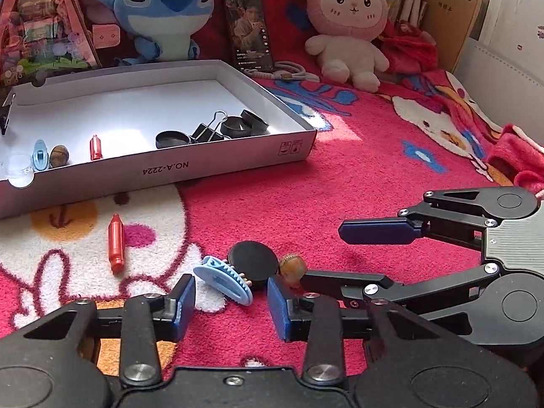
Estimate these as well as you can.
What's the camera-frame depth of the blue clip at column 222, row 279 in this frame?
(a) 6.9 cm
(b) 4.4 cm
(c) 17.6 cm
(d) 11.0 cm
(c) 17.6 cm

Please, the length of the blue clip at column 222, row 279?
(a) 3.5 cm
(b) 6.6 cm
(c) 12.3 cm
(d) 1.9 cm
(a) 3.5 cm

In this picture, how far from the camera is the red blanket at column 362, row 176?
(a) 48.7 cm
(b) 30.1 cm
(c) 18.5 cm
(b) 30.1 cm

